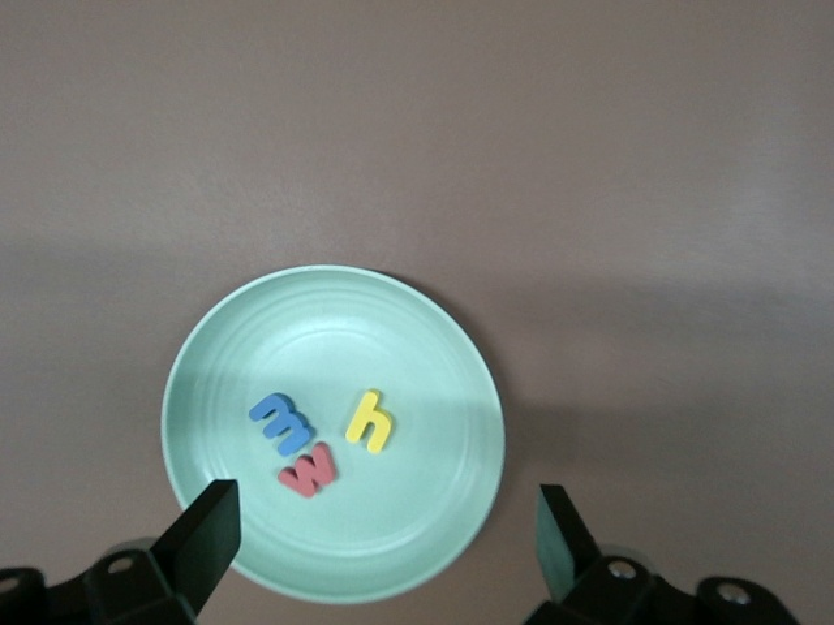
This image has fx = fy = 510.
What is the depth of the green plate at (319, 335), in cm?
29.2
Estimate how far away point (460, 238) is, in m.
0.297
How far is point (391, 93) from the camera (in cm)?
29.2
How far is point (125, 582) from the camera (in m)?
0.098
